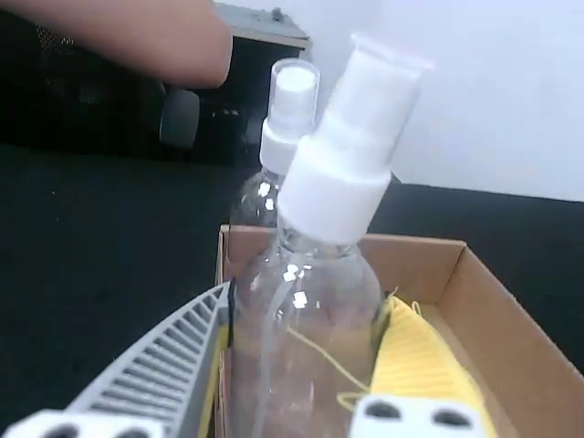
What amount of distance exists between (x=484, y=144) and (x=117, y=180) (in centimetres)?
79.7

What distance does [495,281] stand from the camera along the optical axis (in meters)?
0.235

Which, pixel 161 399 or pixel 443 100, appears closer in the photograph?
pixel 161 399

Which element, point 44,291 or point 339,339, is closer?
point 339,339

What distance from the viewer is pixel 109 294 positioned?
0.829ft

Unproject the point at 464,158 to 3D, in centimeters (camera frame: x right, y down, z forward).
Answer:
(42.0, -12.4, 94.7)

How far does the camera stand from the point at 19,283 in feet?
0.809

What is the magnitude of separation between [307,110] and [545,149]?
2.566ft

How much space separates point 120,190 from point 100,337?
0.159 meters

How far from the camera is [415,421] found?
0.233ft

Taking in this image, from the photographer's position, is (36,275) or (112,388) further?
(36,275)

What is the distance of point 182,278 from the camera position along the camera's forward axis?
276 mm

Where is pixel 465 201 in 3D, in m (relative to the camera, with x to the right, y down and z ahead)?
(0.211, -0.013, 0.473)

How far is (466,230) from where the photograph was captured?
416 millimetres

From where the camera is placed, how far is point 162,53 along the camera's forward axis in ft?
1.108

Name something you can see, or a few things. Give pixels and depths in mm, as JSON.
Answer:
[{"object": "capped bottle", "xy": [306, 302], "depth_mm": 100}]

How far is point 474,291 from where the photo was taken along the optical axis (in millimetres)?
250

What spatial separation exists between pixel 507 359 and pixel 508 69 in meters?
0.787
